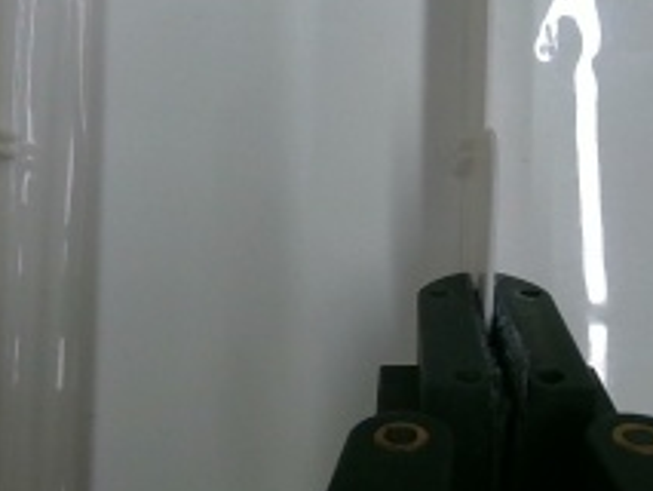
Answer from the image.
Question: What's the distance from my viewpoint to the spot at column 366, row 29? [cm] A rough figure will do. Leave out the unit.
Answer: 21

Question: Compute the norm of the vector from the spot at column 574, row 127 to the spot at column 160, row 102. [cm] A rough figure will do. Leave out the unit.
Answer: 13

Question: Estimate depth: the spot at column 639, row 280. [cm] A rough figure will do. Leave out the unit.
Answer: 20

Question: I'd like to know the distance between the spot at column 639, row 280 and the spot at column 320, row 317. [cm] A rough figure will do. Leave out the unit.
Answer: 10

